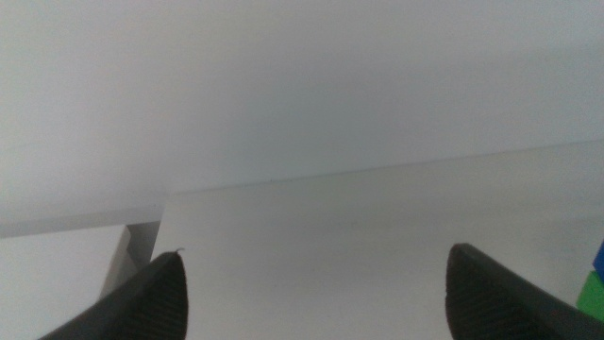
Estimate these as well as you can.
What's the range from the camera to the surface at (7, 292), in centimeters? Approximately 57.0cm.
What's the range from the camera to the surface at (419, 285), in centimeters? Approximately 51.6cm.
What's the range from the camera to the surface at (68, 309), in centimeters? Approximately 54.0cm.
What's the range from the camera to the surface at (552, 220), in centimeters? Approximately 57.6cm.
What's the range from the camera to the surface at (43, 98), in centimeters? Approximately 58.5cm.
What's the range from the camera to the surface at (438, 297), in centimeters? Approximately 50.0cm.
